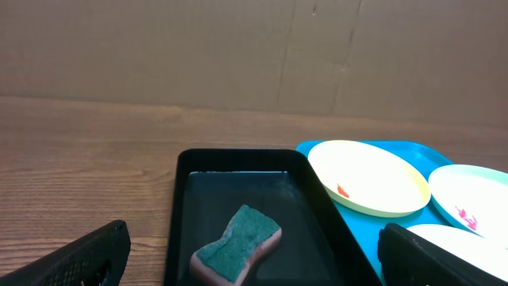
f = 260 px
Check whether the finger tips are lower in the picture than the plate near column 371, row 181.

yes

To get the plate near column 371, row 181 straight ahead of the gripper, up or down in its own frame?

down

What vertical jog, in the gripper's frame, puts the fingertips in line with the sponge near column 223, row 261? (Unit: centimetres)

down by 13

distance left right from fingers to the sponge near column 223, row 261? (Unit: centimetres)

left by 3

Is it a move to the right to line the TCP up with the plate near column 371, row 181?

yes

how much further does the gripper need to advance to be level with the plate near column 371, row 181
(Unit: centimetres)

28

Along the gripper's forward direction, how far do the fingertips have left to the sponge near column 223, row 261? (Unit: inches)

4

